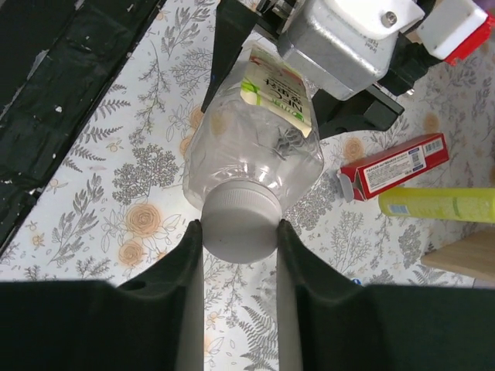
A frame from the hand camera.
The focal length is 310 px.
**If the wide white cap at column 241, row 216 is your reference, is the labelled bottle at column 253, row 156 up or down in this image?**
up

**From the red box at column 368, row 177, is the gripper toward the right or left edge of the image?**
left

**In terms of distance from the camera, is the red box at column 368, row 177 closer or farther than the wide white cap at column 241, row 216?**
farther

